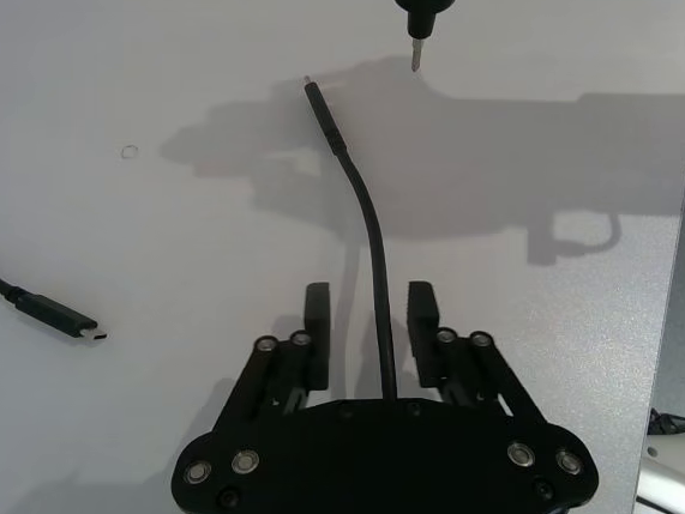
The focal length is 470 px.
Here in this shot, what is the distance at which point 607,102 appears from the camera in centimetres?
22.4

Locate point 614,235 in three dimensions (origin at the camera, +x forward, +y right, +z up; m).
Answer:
(0.198, 0.117, 0.009)

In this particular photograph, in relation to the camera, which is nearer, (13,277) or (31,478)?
(31,478)

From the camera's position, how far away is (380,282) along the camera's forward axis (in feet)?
0.564

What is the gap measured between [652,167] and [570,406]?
0.120m

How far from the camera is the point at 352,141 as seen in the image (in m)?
0.214

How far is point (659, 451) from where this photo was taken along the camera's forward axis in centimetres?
67.9

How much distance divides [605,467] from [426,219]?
0.113 meters

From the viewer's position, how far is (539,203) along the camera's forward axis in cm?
20.3

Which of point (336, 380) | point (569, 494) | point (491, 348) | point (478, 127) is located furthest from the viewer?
point (478, 127)

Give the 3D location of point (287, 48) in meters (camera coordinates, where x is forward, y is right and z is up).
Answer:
(0.237, -0.028, 0.105)

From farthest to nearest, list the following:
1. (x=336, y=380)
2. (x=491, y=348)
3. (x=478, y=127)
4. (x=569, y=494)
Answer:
(x=478, y=127) > (x=336, y=380) > (x=491, y=348) > (x=569, y=494)

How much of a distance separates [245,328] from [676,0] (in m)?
0.286

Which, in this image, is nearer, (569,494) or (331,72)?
(569,494)

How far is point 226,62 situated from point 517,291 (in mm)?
177

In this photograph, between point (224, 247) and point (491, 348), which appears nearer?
point (491, 348)

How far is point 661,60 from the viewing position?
0.236 metres

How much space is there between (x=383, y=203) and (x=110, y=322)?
11.8cm

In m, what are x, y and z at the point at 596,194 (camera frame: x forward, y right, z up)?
(0.205, 0.113, 0.028)

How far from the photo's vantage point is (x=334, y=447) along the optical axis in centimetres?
10.4

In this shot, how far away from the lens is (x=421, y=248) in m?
0.194

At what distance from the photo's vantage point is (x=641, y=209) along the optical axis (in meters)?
0.204
